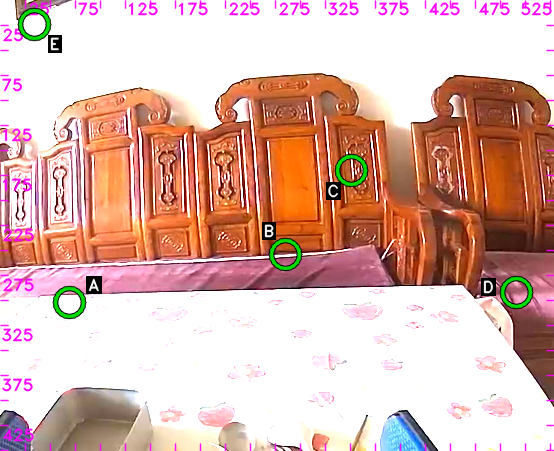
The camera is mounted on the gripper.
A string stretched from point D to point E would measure 2.08 m.
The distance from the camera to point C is 1.53 m.
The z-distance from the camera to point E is 1.57 m.
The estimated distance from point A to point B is 0.80 m.
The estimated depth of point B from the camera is 1.53 m.
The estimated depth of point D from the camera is 1.04 m.
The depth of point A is 0.92 m.
